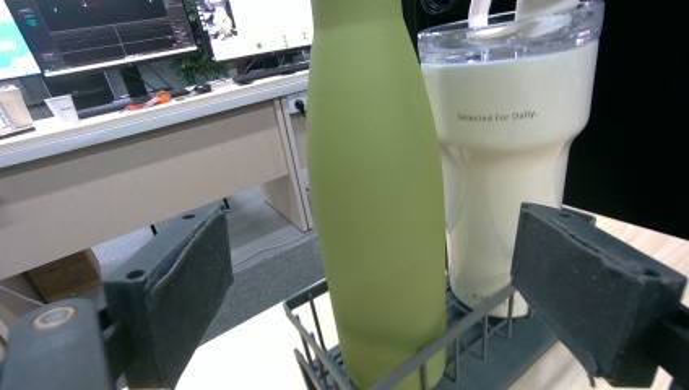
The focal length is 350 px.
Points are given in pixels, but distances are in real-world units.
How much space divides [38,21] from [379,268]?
5.828 ft

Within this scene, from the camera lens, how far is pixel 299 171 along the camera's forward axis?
1671 millimetres

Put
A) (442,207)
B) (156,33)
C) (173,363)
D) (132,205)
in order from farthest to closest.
(156,33) > (132,205) > (442,207) > (173,363)

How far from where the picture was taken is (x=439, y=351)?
0.213m

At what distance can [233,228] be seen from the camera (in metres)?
1.950

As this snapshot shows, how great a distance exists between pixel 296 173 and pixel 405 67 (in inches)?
60.59

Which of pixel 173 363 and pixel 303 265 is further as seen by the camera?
pixel 303 265

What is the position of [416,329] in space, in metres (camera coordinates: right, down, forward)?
(0.039, 0.072, 0.190)

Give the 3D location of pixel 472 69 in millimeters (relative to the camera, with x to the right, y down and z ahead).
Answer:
(68, -68, 188)

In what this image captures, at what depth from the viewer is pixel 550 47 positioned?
0.175m

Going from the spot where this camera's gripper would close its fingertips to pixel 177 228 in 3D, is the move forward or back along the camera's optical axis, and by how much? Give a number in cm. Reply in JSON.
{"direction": "back", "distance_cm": 3.0}

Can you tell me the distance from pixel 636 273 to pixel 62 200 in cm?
152.9

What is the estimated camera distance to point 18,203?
1.140 metres

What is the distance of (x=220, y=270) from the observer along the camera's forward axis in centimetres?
9.3

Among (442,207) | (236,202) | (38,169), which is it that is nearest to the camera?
(442,207)

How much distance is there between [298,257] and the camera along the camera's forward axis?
63.42 inches

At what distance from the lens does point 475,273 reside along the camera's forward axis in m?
0.256

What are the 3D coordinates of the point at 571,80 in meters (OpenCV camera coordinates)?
(0.118, -0.060, 0.183)

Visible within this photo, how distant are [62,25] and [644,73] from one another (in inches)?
74.34

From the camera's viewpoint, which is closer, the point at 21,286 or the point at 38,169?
the point at 38,169

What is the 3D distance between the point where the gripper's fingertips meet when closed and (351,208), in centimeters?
4.5

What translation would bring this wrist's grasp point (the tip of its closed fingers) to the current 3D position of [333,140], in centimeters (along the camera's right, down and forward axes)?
(-1.4, -3.1, 3.6)

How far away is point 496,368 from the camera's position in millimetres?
268

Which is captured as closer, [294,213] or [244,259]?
[244,259]

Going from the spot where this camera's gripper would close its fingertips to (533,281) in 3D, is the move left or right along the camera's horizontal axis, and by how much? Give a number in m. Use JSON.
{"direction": "right", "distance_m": 0.039}

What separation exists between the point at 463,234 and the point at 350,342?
0.362 feet

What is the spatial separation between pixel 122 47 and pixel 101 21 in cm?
11.1
